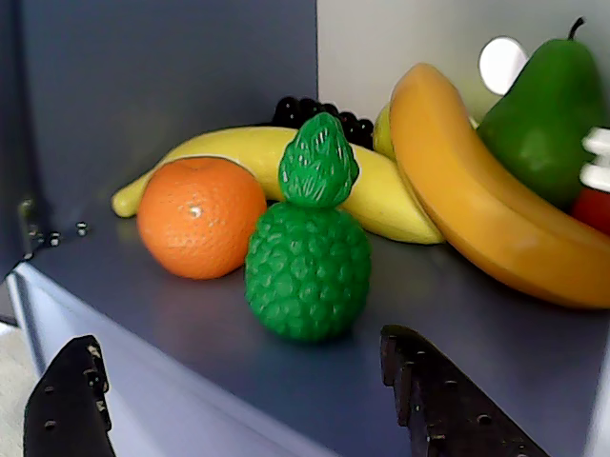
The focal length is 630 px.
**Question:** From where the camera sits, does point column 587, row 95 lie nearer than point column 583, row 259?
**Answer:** No

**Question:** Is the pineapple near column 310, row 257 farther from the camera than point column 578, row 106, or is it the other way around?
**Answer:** point column 578, row 106

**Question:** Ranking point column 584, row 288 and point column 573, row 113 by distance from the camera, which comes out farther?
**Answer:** point column 573, row 113

